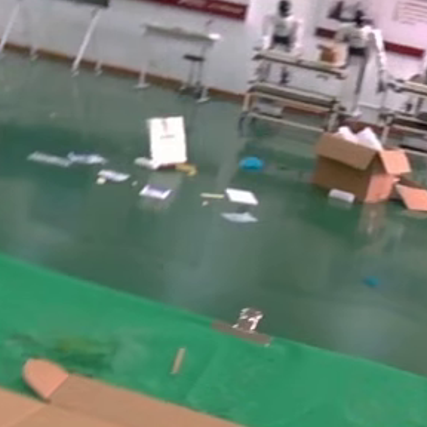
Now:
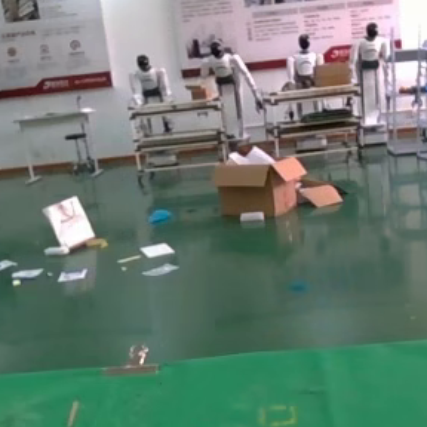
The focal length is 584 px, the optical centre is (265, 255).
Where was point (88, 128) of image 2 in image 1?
[209, 54]
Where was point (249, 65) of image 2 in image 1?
[385, 45]
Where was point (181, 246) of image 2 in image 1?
[263, 200]
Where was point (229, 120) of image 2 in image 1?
[345, 92]
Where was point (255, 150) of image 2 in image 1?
[367, 132]
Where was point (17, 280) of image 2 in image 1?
[102, 179]
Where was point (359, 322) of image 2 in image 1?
[417, 339]
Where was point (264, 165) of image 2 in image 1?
[371, 149]
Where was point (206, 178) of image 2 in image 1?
[305, 141]
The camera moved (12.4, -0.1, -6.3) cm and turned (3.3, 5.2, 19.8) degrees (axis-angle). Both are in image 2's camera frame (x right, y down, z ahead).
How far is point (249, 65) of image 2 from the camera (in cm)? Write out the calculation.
In image 1: (385, 45)
Lens distortion: small
Without the rotation = (385, 45) rotated by (-3.3, -5.2, -19.8) degrees = (260, 65)
Parallax in x = 260 - 249 = 11 px
Pixels from centre = 260 - 265 = -5 px
Depth = (focal length · move right - pixels from centre · move ahead) / parallax = (584 · 12.4 - (-5) · (-6.3)) / 11 = (7241.6 - 31.5) / 11 = 7210.1 / 11 = 655.5 cm
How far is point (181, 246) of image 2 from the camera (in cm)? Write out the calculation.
In image 1: (263, 200)
Lens distortion: small
Without the rotation = (263, 200) rotated by (-3.3, -5.2, -19.8) degrees = (198, 246)
Parallax in x = 198 - 181 = 17 px
Pixels from centre = 198 - 265 = -67 px
Depth = (focal length · move right - pixels from centre · move ahead) / parallax = (584 · 12.4 - (-67) · (-6.3)) / 17 = (7241.6 - 422.1) / 17 = 6819.5 / 17 = 401.1 cm
